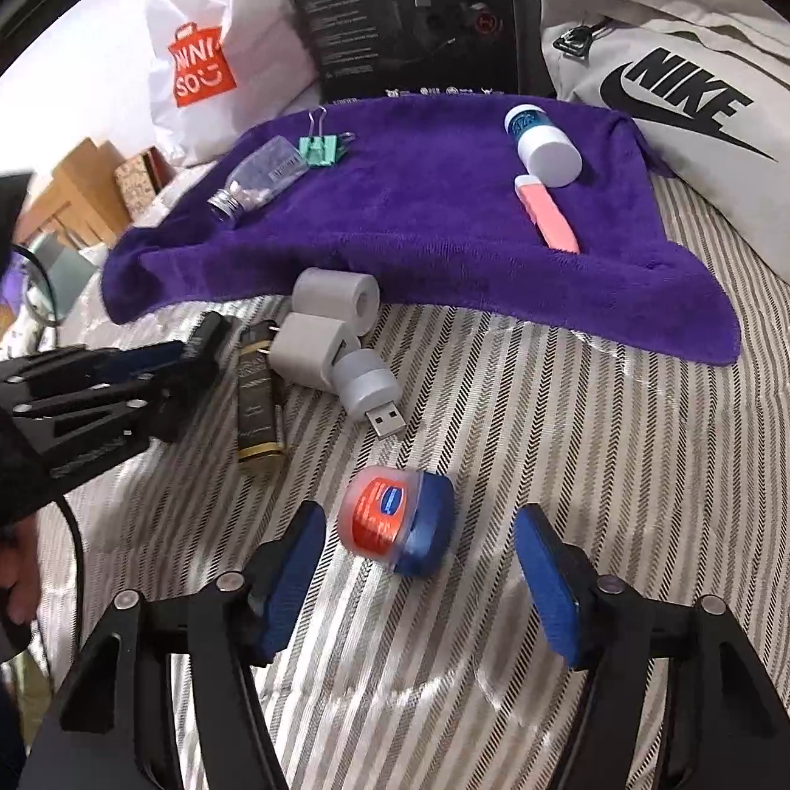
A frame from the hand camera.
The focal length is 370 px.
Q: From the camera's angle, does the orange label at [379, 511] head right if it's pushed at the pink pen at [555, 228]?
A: yes
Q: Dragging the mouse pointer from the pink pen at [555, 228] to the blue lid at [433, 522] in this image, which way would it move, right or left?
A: left
